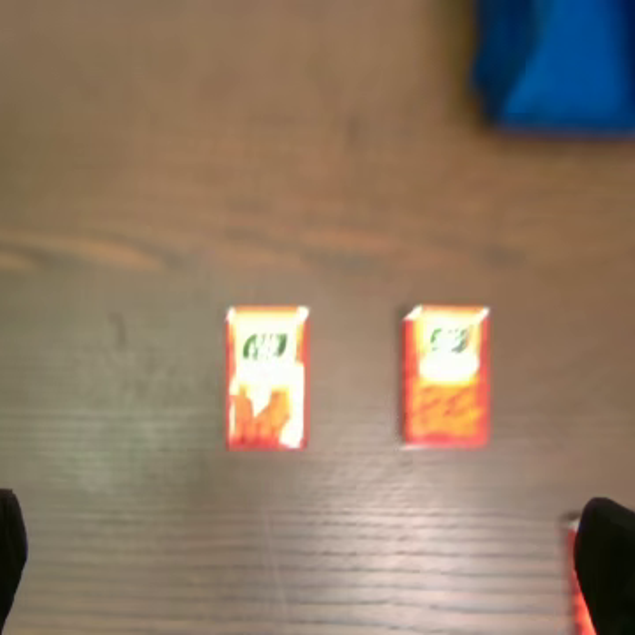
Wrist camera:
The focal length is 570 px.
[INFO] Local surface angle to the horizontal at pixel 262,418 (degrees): 13
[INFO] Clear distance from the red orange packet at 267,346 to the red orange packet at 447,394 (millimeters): 45
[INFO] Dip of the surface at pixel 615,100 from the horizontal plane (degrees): 8
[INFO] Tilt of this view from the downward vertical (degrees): 12
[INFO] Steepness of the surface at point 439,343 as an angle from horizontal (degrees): 1
